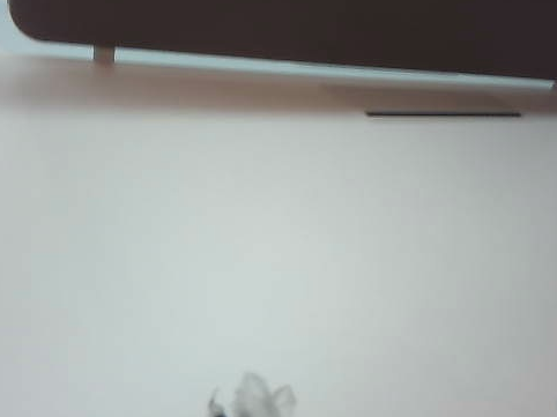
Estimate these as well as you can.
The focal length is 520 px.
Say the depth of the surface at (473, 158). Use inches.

Roughly 27.4 inches

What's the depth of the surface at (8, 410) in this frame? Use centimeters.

Roughly 25.2 centimeters

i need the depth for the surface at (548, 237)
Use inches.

Roughly 22.1 inches

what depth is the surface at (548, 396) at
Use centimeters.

Roughly 35.6 centimeters

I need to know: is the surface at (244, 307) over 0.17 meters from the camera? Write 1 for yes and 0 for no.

1

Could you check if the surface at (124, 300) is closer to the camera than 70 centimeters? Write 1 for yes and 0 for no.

1

